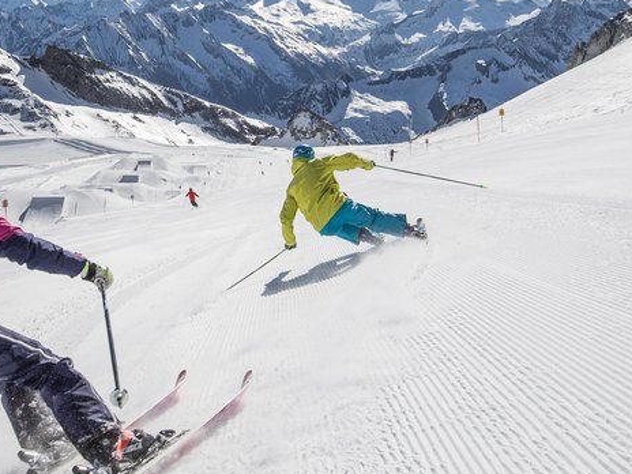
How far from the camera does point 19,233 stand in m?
3.34

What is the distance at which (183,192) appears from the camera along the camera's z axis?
34.3 m

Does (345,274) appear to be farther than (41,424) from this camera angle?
Yes

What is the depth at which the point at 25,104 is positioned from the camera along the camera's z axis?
68.3 meters

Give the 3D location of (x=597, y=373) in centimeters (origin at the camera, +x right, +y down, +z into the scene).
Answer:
(123, 60, 306)

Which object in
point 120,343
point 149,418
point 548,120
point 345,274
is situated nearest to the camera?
point 149,418

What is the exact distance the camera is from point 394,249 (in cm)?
703

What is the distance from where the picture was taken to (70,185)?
106 ft

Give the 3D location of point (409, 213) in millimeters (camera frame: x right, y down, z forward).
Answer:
(1294, -347, 9668)

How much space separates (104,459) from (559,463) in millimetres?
1927

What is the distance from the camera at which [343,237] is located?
725cm

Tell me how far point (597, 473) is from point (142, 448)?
75.0 inches

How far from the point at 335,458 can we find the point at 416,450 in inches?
12.7

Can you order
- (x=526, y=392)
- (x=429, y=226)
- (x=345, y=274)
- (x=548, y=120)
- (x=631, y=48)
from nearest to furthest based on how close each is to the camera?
(x=526, y=392), (x=345, y=274), (x=429, y=226), (x=548, y=120), (x=631, y=48)

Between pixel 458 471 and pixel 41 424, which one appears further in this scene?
pixel 41 424

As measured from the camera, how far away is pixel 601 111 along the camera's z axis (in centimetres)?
2411

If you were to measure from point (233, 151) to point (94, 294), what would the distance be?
163 feet

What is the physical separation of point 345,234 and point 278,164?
3786 centimetres

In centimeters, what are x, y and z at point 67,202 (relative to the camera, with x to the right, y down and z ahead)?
(-1071, -149, 2761)

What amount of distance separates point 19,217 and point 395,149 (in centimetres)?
2380

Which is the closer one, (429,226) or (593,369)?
(593,369)

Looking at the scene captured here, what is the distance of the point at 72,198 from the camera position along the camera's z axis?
27994 mm

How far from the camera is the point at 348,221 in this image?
23.3 ft
